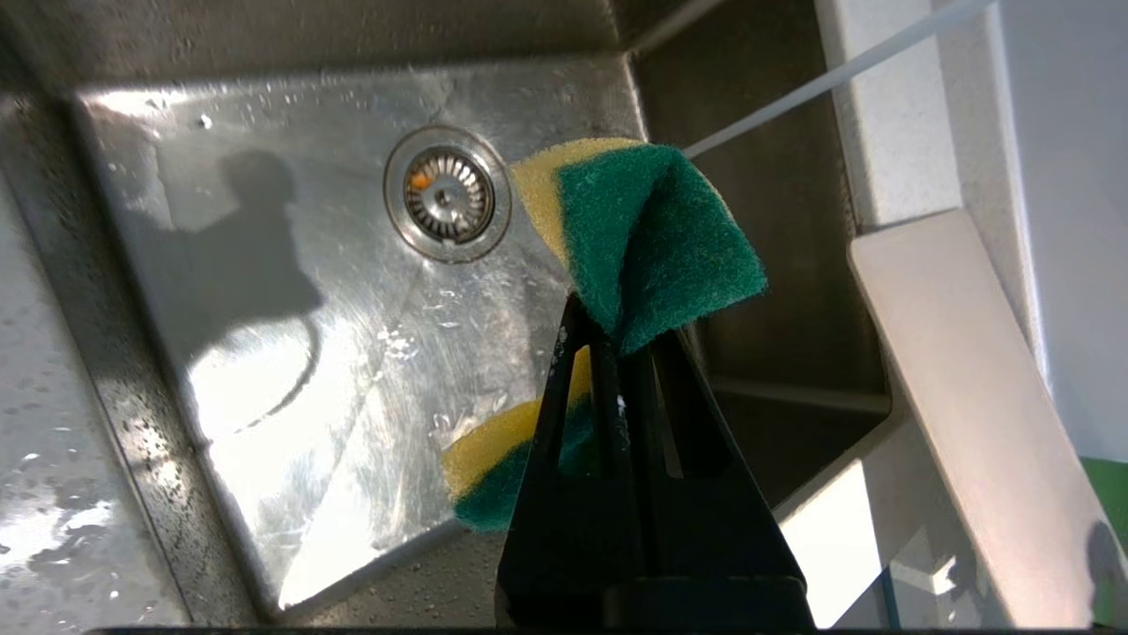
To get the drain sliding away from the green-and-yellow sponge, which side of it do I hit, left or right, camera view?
Right
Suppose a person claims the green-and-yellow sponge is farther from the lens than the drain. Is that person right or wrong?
Wrong
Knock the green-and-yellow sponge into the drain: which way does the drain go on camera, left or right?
Left
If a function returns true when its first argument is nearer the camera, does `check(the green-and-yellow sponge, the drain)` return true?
Yes
